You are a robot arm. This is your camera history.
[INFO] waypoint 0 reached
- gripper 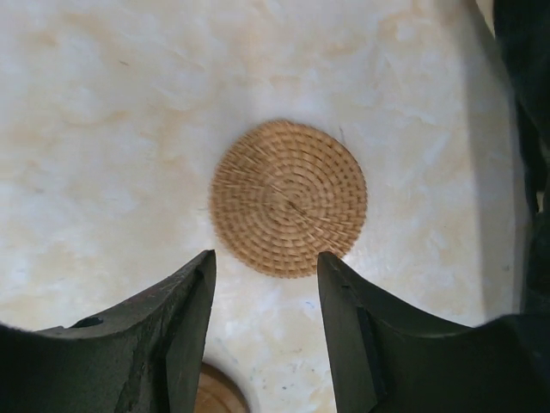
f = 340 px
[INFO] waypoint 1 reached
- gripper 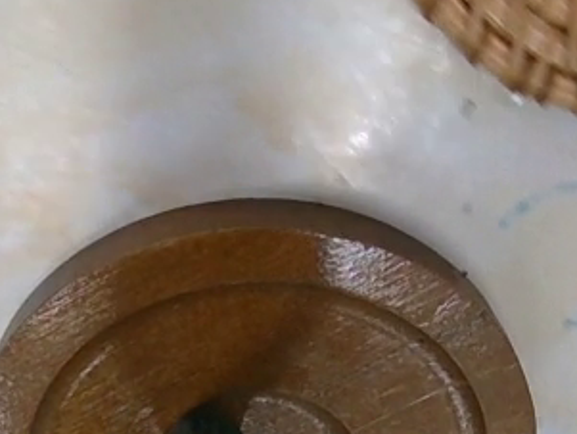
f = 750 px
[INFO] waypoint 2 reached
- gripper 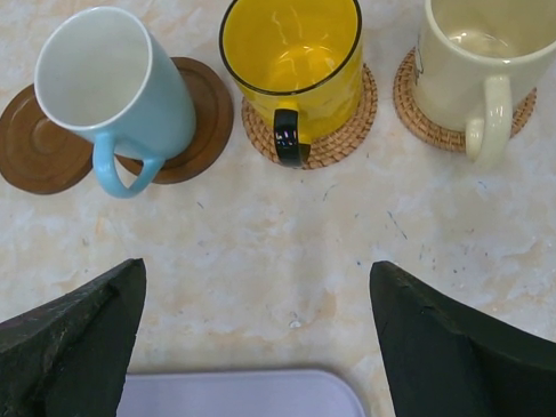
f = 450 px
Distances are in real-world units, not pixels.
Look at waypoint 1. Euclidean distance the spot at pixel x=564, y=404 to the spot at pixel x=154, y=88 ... 4.0 in
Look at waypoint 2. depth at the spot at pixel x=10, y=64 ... 17.0 in
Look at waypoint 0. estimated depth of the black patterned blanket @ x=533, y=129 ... 8.0 in
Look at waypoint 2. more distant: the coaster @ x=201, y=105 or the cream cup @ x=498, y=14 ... the coaster
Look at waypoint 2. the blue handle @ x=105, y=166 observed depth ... 10.4 in
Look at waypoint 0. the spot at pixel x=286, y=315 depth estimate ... 9.0 in
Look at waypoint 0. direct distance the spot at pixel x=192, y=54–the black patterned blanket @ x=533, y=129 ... 8.4 in
